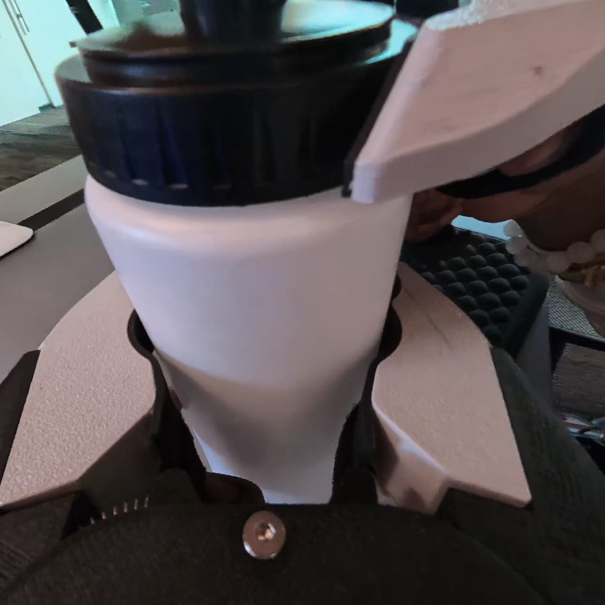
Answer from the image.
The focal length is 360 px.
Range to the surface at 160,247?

Around 5.8 cm.

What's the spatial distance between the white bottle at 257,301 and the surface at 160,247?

It comes to 1.9 cm.

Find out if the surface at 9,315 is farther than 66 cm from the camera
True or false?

false

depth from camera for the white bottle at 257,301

The depth is 6.5 cm.

